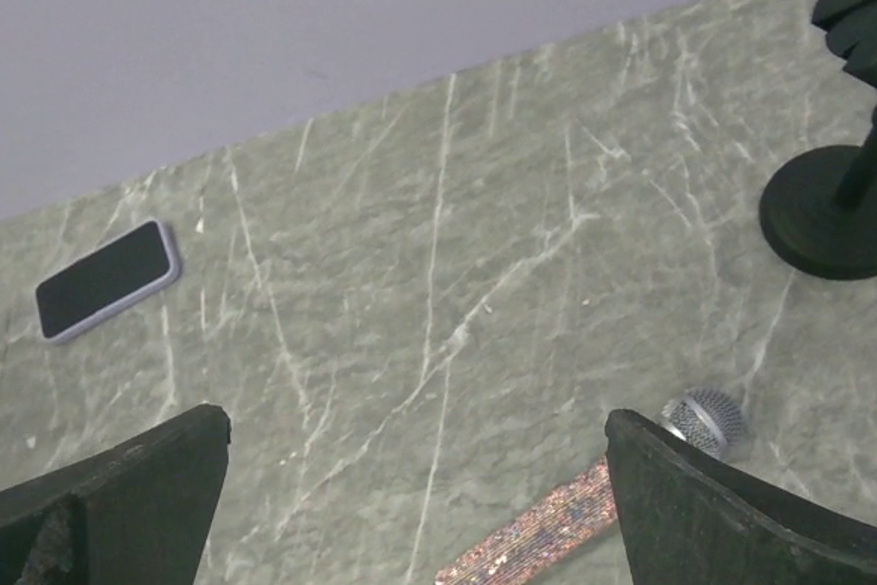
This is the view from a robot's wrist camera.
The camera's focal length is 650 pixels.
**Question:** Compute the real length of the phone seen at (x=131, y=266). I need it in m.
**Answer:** 0.154 meters

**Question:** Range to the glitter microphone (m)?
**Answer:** 0.424 meters

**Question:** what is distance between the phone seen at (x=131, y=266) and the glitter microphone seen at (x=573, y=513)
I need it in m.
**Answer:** 0.474 meters

